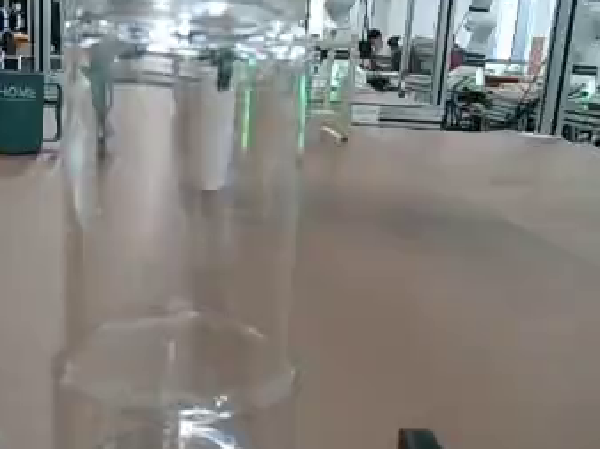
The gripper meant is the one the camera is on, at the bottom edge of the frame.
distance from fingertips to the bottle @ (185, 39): 8.7 cm
